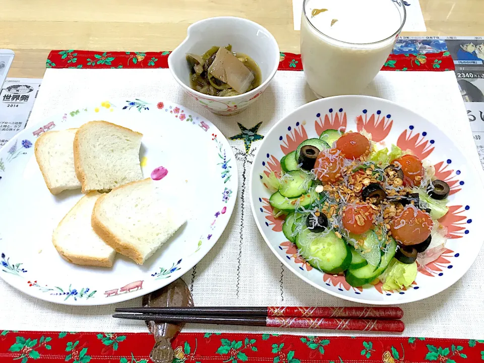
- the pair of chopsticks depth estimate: 31.9 cm
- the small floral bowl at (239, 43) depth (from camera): 41.6 cm
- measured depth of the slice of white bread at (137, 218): 34.6 cm
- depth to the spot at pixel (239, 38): 41.3 cm
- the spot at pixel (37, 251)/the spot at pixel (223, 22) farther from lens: The spot at pixel (223, 22)
